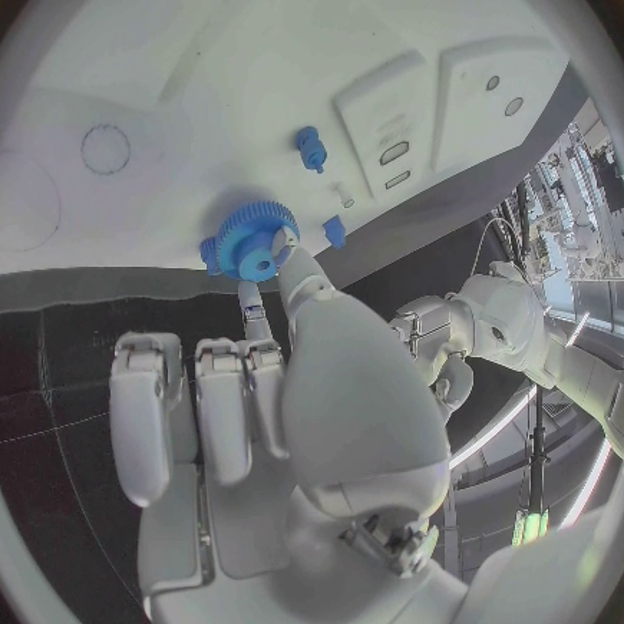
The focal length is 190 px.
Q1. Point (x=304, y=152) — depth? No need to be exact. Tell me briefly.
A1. 9 cm, roughly.

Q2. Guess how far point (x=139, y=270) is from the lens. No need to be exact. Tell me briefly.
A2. About 12 cm from the camera.

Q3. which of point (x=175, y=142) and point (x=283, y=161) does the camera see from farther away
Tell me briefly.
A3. The more distant is point (x=283, y=161).

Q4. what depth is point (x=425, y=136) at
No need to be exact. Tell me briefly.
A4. The camera is 11 cm from point (x=425, y=136).

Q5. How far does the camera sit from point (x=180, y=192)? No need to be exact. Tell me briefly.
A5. 9 cm from the camera.

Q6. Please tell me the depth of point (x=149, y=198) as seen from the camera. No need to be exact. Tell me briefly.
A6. It's about 8 cm away.

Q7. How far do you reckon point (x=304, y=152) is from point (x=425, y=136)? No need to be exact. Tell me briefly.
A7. Around 10 cm.

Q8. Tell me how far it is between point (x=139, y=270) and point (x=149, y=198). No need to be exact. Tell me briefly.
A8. Straight line: 7 cm.

